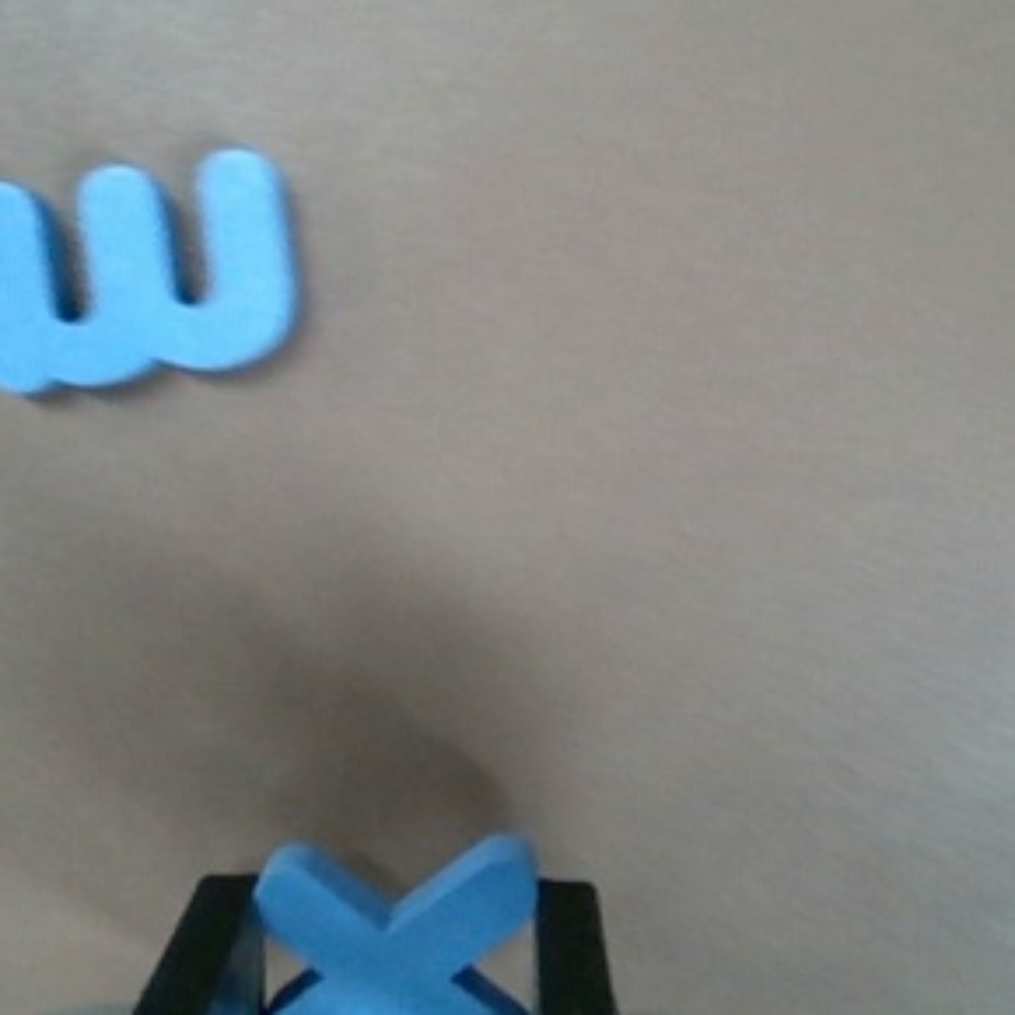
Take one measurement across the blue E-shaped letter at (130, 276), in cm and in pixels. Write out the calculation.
Actual size ≈ 2.4 cm
Edges: (114, 164), (145, 376)
Apparent size = √((145 - 114)² + (376 - 164)²) = 214 px
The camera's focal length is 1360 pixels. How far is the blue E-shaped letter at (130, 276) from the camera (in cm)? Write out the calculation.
Distance = focal length · actual size / apparent size = 1360 · 2.4 / 214 = 15.3 cm
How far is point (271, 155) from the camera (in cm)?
16.0
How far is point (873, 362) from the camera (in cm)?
16.5
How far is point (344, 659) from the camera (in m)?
0.167
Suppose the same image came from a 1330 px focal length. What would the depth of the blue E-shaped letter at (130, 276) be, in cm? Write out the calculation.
Distance = focal length · actual size / apparent size = 1330 · 2.4 / 214 = 14.9 cm
